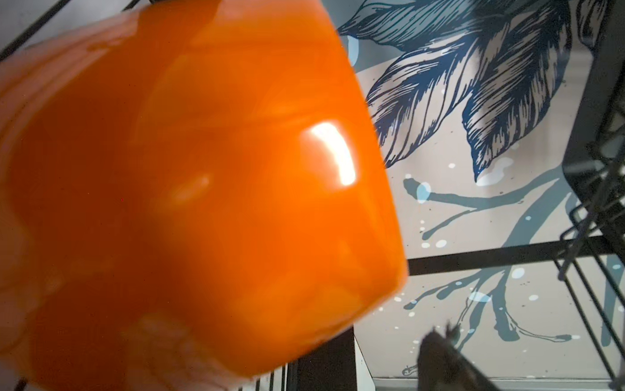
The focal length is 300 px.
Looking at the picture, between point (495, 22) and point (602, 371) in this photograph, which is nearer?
point (495, 22)

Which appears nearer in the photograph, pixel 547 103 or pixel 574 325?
pixel 547 103

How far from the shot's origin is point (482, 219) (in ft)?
1.391

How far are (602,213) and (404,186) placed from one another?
0.211 m

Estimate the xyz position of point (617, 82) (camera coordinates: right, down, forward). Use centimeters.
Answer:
(16.3, -5.8, 17.6)

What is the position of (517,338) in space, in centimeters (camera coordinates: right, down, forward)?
(32.2, 21.0, 52.8)

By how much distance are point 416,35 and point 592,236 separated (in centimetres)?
21.4

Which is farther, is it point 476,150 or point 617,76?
point 476,150

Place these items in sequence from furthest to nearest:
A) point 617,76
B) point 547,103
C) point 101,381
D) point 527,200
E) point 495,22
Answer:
1. point 527,200
2. point 547,103
3. point 495,22
4. point 617,76
5. point 101,381

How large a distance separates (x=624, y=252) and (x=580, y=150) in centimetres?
6.1

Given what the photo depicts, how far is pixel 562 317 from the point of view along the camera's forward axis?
0.493 metres

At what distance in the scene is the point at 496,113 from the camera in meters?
0.347

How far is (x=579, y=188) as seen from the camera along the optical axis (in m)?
0.223

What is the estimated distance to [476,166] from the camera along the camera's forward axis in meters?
0.384

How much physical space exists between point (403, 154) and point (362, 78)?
0.343 feet

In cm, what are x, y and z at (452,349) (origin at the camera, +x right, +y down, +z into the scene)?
(3.7, 3.9, 8.8)

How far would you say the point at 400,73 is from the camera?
331 millimetres

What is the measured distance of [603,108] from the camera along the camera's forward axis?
0.619 feet

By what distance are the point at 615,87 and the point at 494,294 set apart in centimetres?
38.0

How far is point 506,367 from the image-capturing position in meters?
0.566

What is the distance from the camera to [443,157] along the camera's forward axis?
0.381 metres

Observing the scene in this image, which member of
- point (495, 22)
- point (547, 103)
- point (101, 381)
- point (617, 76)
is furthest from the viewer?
point (547, 103)
